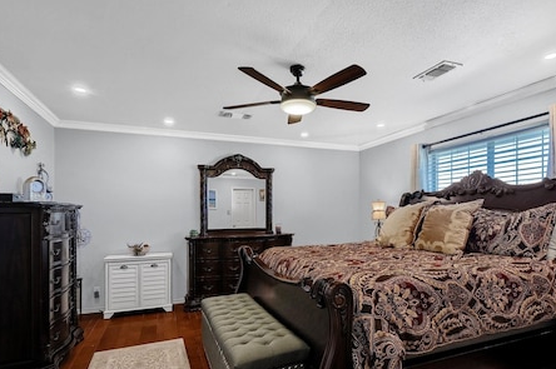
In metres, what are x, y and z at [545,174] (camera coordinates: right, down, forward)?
(2.78, -0.09, 3.31)

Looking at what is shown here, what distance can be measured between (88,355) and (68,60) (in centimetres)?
272

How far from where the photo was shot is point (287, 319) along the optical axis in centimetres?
241

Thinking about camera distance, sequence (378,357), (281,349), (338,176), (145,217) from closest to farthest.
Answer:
(378,357) → (281,349) → (145,217) → (338,176)

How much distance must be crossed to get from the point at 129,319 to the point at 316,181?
3.73 m

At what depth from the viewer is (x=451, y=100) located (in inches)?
155

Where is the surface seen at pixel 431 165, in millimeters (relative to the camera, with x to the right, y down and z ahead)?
(2259, -258, 4767)

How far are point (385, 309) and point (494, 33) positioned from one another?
2.19 meters

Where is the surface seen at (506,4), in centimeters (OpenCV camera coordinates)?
(146, -114, 214)

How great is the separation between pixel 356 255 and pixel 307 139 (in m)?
3.33

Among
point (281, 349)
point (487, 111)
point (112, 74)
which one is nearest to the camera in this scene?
point (281, 349)

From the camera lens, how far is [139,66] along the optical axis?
10.3 ft

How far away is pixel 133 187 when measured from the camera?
5077mm

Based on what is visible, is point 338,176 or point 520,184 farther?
point 338,176

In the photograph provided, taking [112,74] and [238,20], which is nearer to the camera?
[238,20]

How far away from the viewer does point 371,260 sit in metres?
2.60

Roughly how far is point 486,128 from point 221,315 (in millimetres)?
3695

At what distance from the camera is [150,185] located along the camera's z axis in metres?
5.17

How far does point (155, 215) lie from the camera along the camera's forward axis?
203 inches

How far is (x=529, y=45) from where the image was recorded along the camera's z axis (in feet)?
8.65

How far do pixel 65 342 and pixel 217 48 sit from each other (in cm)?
300

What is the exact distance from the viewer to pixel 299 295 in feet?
7.20

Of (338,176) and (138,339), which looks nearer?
(138,339)
